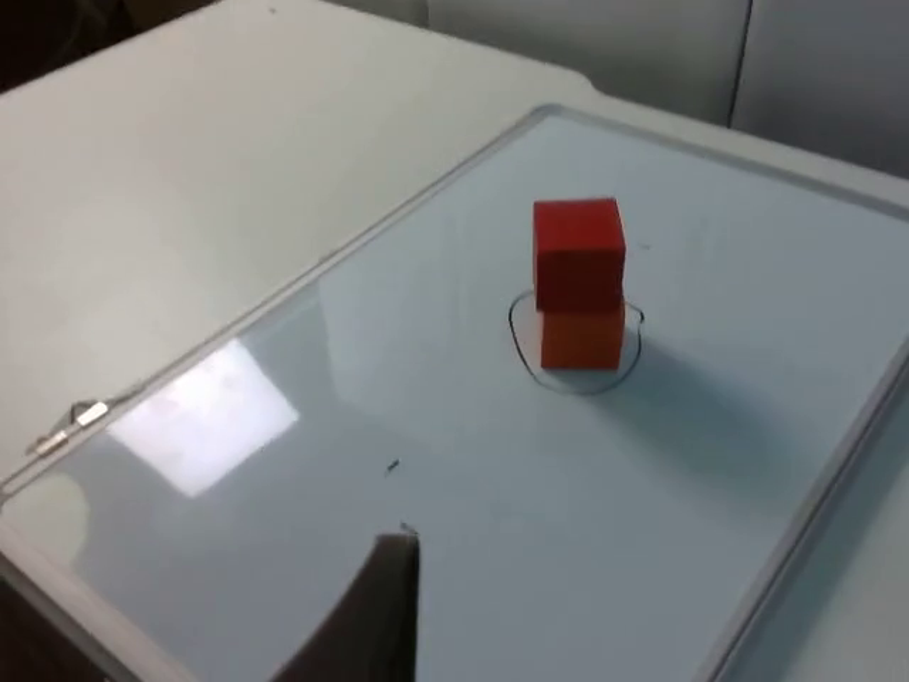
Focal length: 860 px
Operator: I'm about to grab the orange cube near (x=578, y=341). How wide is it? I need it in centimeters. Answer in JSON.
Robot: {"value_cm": 4.9}
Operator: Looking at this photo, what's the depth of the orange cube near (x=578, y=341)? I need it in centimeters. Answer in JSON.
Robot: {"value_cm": 52.7}
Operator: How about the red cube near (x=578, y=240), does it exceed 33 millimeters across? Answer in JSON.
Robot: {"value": true}
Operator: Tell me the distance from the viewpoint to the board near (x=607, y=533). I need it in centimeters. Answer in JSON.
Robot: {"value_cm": 45.9}
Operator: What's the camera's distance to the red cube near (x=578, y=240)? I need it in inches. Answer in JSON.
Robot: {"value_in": 19.1}
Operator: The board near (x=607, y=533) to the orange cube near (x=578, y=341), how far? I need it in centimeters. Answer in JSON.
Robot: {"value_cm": 12.4}
